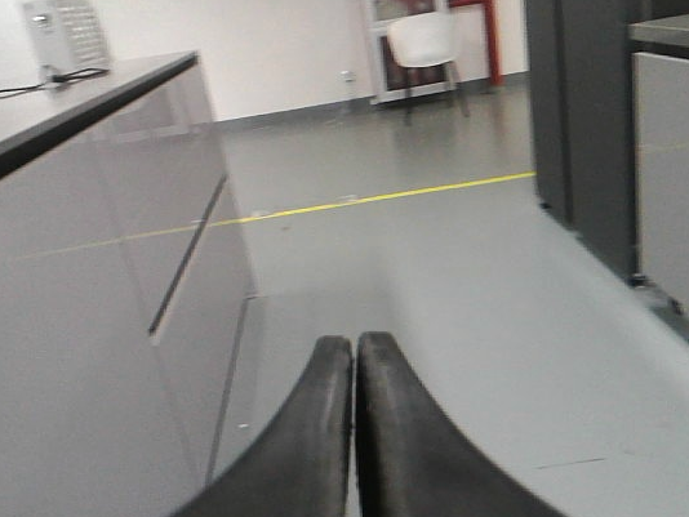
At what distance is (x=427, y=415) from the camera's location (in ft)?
0.29

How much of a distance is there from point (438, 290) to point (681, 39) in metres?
1.06

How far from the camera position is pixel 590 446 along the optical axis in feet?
4.58

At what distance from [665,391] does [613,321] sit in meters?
0.34

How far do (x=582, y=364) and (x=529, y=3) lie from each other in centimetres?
144.1

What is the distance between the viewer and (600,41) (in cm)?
190.6

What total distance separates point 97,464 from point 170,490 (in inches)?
11.90

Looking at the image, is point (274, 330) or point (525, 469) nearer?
point (525, 469)

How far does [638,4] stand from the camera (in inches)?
67.84

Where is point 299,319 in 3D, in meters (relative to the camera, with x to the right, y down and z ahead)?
(-0.150, 0.203, 2.145)

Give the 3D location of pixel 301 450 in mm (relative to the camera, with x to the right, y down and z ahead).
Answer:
(-5, 24, 80)

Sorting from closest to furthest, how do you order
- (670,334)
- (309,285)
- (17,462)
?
(17,462), (670,334), (309,285)

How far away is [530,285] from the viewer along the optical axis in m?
2.12

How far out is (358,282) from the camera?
235.1cm

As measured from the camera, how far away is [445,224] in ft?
9.05

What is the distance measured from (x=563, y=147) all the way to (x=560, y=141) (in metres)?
0.03

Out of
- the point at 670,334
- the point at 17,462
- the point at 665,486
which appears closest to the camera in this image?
the point at 17,462

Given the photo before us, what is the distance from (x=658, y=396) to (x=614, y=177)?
0.75m

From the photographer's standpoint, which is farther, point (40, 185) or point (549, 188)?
point (549, 188)

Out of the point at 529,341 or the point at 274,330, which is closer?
the point at 529,341

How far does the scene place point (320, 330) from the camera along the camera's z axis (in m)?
2.05

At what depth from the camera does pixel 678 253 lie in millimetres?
1680

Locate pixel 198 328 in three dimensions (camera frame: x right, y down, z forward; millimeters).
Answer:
(-334, 159, 1471)
